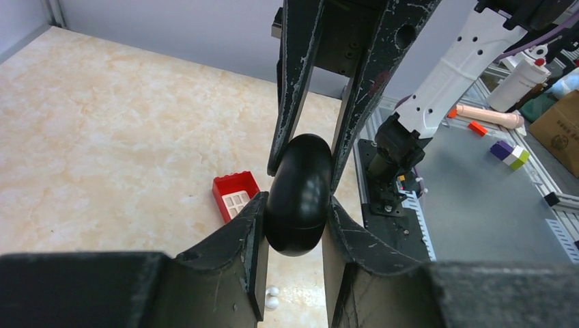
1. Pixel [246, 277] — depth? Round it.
It's 7 centimeters away.
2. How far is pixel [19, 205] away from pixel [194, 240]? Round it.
About 23 centimeters.
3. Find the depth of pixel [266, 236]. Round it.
The camera is 11 centimeters from pixel [266, 236].
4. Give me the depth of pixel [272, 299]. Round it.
Close to 39 centimeters.
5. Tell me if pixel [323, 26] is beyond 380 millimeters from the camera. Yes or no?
no
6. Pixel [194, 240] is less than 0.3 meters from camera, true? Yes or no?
no
